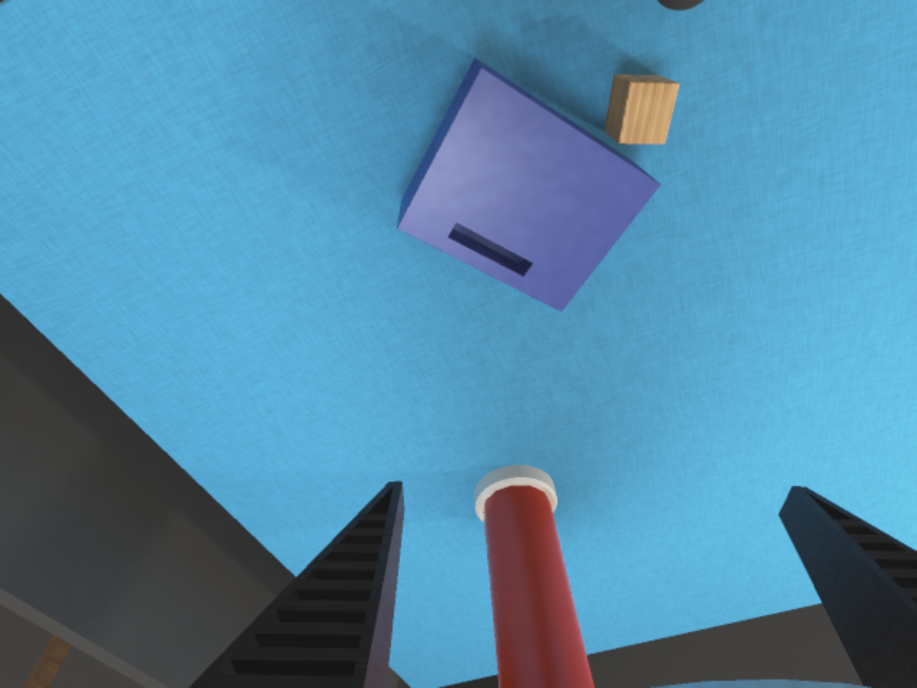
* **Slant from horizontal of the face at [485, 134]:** 0 degrees
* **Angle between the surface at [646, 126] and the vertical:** 90 degrees
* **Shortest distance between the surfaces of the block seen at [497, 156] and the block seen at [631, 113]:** 0.5 centimeters
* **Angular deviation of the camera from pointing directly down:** 35 degrees
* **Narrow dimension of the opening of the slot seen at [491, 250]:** 1.2 centimeters
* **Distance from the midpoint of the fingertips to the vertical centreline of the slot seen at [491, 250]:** 4.7 centimeters
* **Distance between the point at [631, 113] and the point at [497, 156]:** 8.9 centimeters
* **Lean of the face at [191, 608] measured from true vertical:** 0 degrees
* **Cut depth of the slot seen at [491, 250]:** 2.1 centimeters
